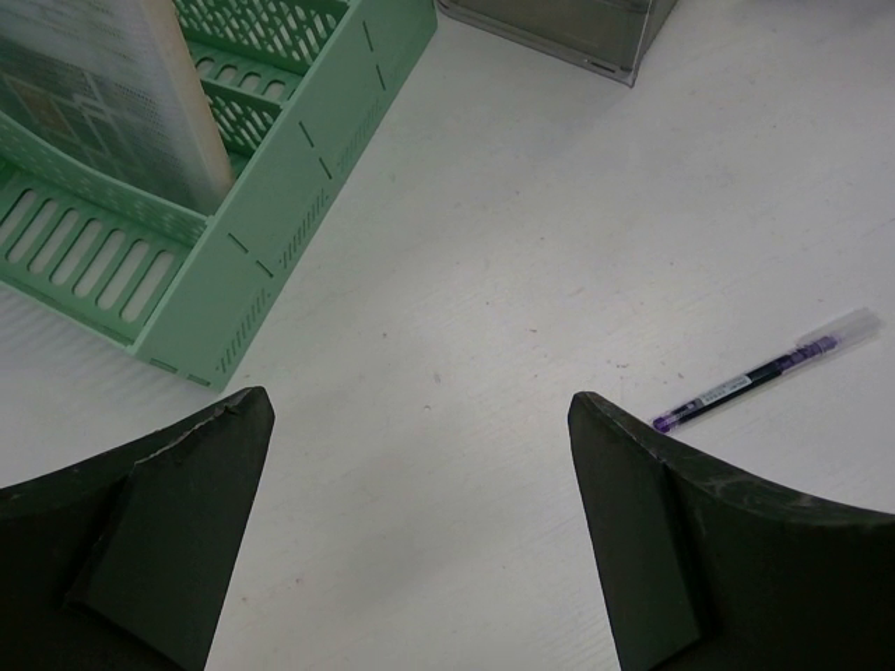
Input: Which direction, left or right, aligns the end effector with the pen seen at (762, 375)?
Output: Right.
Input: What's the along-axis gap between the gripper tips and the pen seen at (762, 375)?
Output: ~10.0 centimeters.
